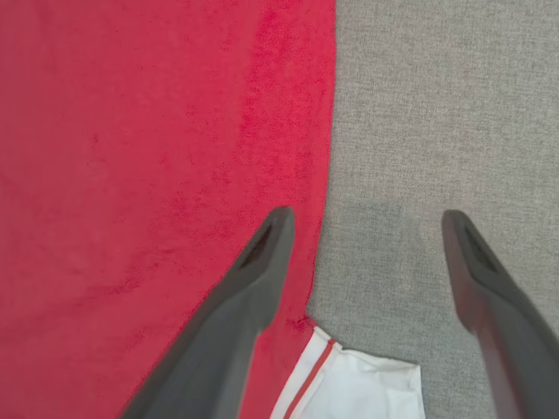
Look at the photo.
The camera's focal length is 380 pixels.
### At what distance from the camera does the point at 369,4 appear?
The point at 369,4 sits about 211 millimetres away.

### What is the distance between the camera and the point at 58,88?
It's roughly 261 millimetres from the lens.

### How much distance lies between the point at 107,56 and the point at 359,50, point to point?
Roughly 159 millimetres.

### Between the point at 490,277 and the point at 519,139, which is nearer the lens?
The point at 490,277.

### How far are the point at 283,16 and the point at 519,139 from each other?
It comes to 158 millimetres.

### Pick the farther one: the point at 359,50 or the point at 107,56.
That's the point at 107,56.

### What depth would a depth sensor at the camera report for the point at 283,16?
Around 223 millimetres.

